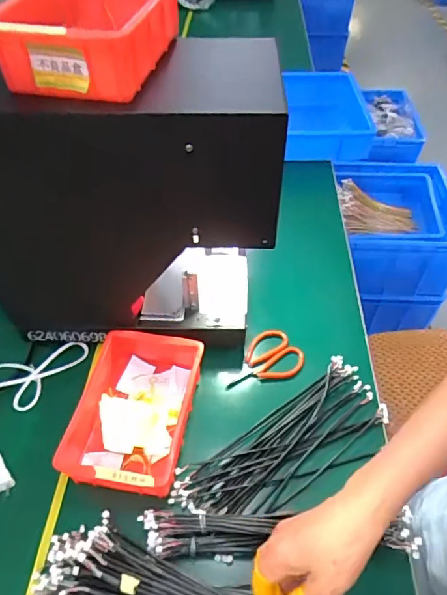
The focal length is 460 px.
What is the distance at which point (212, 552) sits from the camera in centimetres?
48.4

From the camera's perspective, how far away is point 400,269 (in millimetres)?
1359

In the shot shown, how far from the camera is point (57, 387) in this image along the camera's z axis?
0.645 metres

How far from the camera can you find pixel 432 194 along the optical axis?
149.1 centimetres

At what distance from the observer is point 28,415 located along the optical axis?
2.023 ft

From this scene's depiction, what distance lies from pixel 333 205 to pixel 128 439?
73.4 centimetres

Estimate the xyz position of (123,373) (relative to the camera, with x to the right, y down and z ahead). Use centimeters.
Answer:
(-14.1, 10.7, 64.7)

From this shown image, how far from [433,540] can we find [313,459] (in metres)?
0.148

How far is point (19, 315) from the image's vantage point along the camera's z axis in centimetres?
62.6

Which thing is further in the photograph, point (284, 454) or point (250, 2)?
point (250, 2)

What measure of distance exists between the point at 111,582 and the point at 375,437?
34.6cm

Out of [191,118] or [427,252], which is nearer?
[191,118]

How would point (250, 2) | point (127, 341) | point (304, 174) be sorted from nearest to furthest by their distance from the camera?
point (127, 341) < point (304, 174) < point (250, 2)

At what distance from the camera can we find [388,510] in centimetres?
35.4

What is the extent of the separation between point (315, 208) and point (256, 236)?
0.555m

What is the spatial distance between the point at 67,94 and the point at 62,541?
1.482 ft

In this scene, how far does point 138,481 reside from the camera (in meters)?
0.490

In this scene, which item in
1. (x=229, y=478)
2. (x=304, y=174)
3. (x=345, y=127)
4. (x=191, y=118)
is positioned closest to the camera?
(x=191, y=118)

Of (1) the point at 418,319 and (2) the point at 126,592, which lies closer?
(2) the point at 126,592

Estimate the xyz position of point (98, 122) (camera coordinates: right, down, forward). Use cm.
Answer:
(-10.9, -15.4, 40.2)

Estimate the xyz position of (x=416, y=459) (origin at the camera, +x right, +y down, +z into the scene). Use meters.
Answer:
(0.151, 0.127, 0.361)

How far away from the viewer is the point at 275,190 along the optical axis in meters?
0.464

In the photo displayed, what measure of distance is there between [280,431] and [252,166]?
1.077 feet
